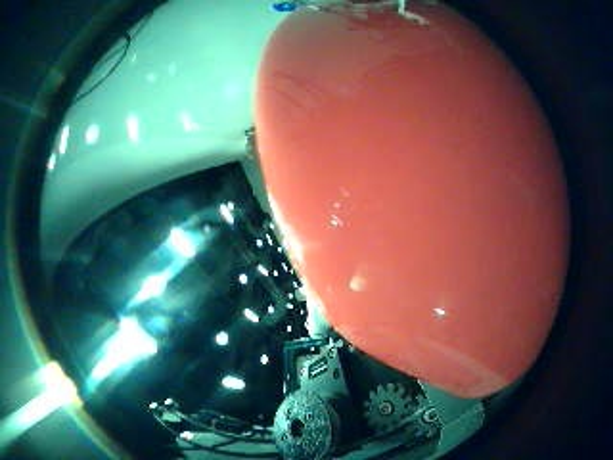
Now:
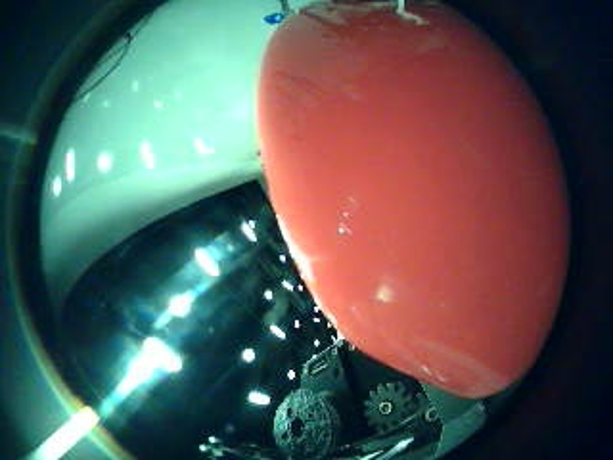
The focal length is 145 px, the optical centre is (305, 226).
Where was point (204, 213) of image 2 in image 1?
[183, 191]
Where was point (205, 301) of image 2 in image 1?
[181, 282]
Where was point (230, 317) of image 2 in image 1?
[205, 299]
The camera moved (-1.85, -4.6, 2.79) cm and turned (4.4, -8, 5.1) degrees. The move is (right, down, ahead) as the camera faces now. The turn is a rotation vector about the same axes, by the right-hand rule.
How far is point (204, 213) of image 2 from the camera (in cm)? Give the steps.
In image 1: (183, 191)
Lens distortion: too large to triangulate
Depth by eye: about 335.4 cm
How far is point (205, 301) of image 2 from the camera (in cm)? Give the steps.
In image 1: (181, 282)
Lens distortion: too large to triangulate
Depth by eye: about 253.6 cm
